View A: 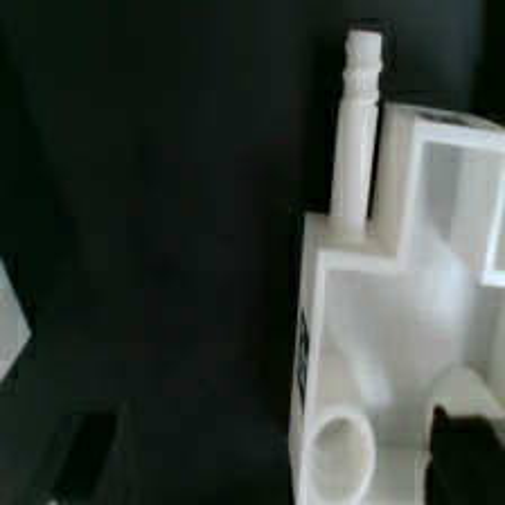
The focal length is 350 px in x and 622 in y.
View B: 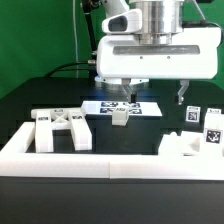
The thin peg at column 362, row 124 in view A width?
~15 millimetres

